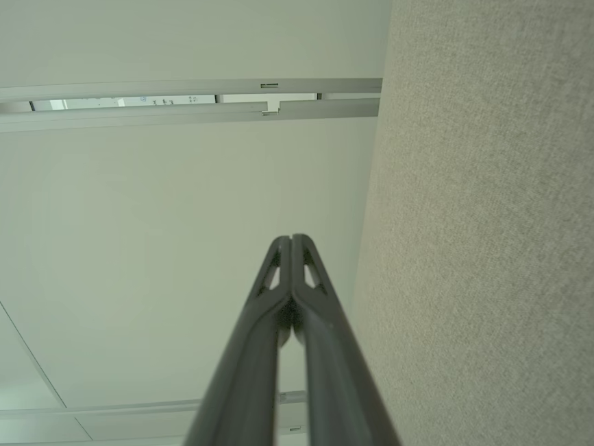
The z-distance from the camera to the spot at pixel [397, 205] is 32 cm.
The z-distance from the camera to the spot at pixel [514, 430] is 18 cm.
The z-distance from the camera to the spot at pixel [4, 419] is 109 cm.
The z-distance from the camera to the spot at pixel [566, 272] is 15 cm.
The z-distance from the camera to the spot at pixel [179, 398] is 114 cm.
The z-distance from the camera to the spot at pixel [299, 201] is 81 cm.
